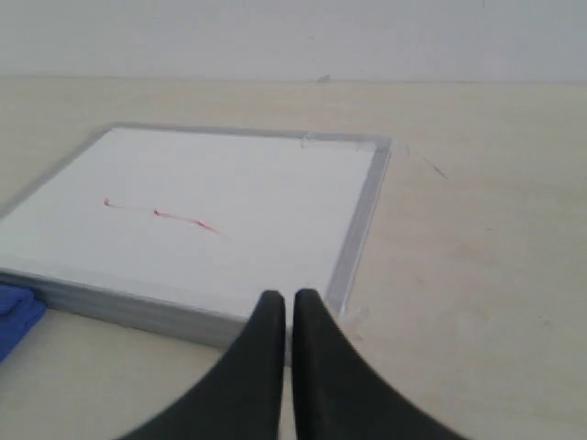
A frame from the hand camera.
A straight line from the whiteboard at (230, 202) to the spot at pixel (40, 248) would be 19.0 centimeters long.
In camera coordinates, the whiteboard at (230, 202) has a depth of 47.4 centimeters.
Seen from the camera, the spot at pixel (160, 398) lies at a depth of 30.8 centimeters.
The distance of the spot at pixel (570, 99) from the spot at pixel (371, 309) is about 41.4 centimeters.
In camera coordinates, the spot at pixel (465, 367) has a depth of 29.7 centimeters.
